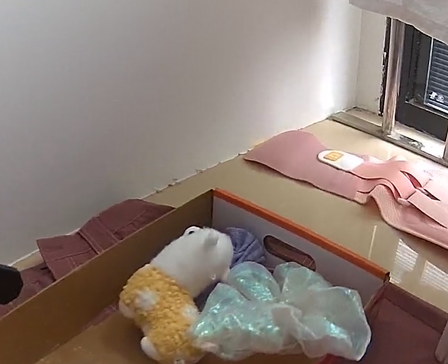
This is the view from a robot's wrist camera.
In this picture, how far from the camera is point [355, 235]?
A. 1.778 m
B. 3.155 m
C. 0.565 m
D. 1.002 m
C
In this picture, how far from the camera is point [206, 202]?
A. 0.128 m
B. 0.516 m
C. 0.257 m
B
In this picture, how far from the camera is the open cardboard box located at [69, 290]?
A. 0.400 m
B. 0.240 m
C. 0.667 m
A
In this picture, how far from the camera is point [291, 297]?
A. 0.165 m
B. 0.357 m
B
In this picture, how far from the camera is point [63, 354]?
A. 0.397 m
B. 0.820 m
A
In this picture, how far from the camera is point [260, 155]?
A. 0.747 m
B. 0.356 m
A
